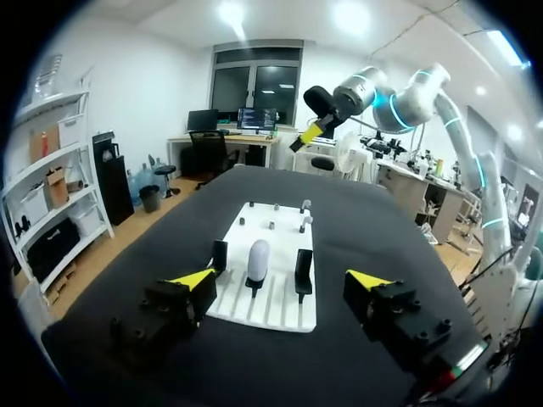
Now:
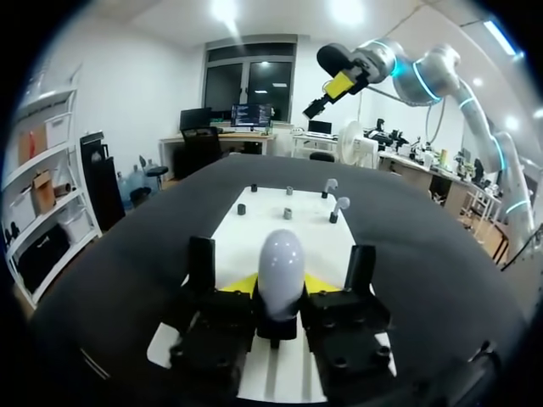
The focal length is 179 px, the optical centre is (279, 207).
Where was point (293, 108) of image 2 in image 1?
[297, 112]
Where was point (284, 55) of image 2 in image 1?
[290, 60]
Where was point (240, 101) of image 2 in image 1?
[246, 104]
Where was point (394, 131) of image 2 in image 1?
[393, 140]
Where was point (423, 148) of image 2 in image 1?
[423, 156]
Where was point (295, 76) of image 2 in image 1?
[300, 81]
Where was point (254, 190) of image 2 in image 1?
[251, 205]
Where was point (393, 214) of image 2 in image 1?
[356, 227]
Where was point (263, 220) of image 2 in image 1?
[256, 229]
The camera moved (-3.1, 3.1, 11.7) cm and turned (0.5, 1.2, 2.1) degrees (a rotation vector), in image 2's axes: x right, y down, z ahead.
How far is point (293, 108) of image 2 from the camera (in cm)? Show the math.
Same point in image 1: (297, 112)
Lens distortion: too large to triangulate
Depth ≈ 245.0 cm
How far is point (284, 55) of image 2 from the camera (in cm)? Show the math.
Same point in image 1: (290, 60)
Lens distortion: too large to triangulate
Depth ≈ 211.8 cm
